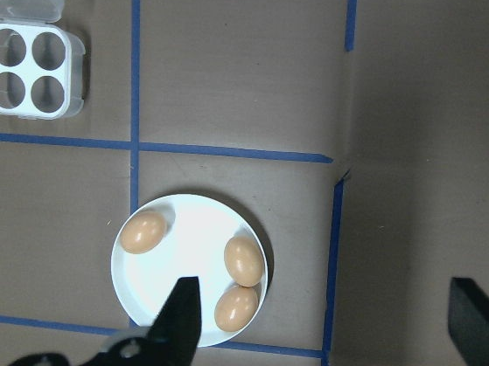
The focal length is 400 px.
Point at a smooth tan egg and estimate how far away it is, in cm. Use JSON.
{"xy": [243, 258], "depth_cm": 43.7}
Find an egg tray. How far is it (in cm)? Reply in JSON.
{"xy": [41, 56], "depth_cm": 44.8}
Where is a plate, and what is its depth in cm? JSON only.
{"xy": [203, 224], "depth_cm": 46.9}
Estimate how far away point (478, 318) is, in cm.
11.6
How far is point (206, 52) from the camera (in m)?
0.45
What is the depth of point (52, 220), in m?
0.49
